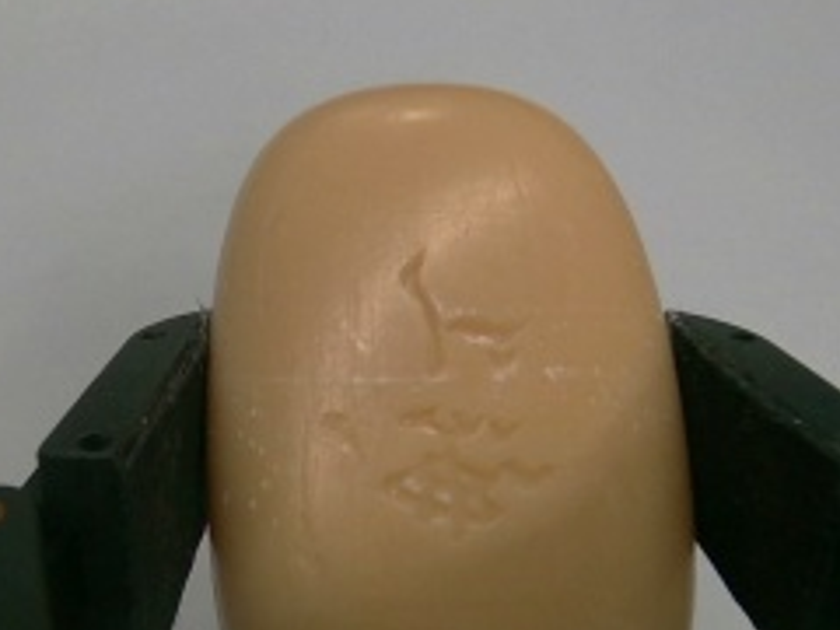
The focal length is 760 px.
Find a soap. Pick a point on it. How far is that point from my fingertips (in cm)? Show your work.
Where the fingertips would meet: pixel (422, 372), depth ≈ 11.4 cm
Soap: pixel (453, 495), depth ≈ 7.7 cm
Ahead = object depth − fingertip depth = 7.7 − 11.4 = -3.7 cm
Right of the fingertips ≈ 0.0 cm
Down from the fingertips ≈ 1.0 cm
Total distance = √(ahead² + right² + down²) = √((-3.7)² + 0.0² + 1.0²) = 3.8 cm
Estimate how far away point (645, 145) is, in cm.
24.3
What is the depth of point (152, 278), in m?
0.21
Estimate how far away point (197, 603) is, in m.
0.17
